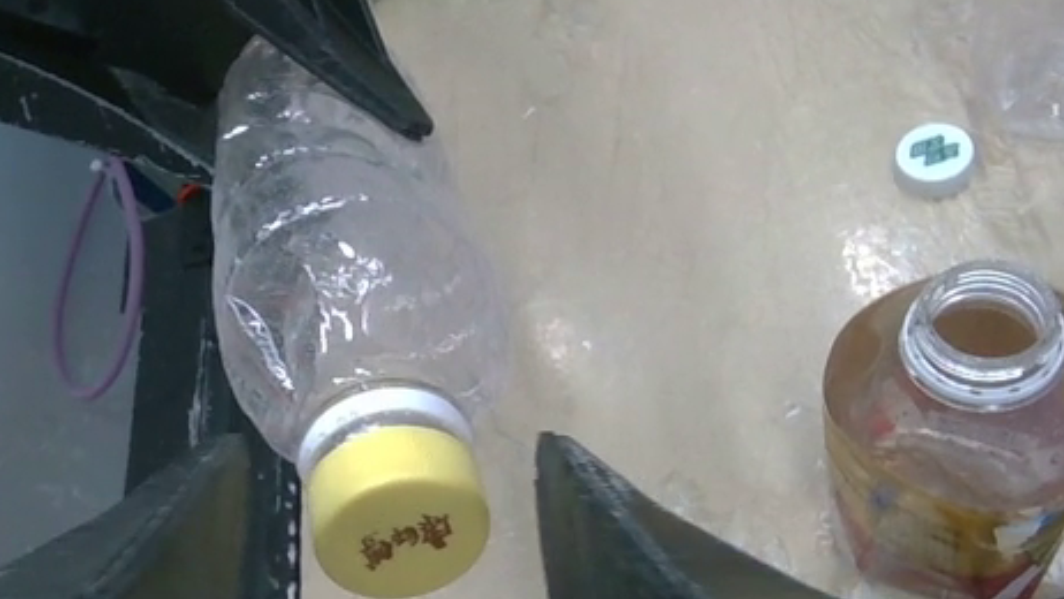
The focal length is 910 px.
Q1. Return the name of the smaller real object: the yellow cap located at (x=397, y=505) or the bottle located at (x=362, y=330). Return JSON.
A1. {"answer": "yellow cap"}

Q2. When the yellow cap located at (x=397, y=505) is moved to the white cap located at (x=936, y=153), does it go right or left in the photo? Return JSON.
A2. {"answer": "right"}

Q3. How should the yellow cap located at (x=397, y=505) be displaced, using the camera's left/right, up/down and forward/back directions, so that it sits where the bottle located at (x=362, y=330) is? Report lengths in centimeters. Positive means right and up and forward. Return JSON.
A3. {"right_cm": -0.6, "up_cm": 2.8, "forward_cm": 2.2}

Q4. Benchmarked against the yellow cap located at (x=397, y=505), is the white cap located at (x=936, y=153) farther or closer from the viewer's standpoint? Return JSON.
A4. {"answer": "farther"}

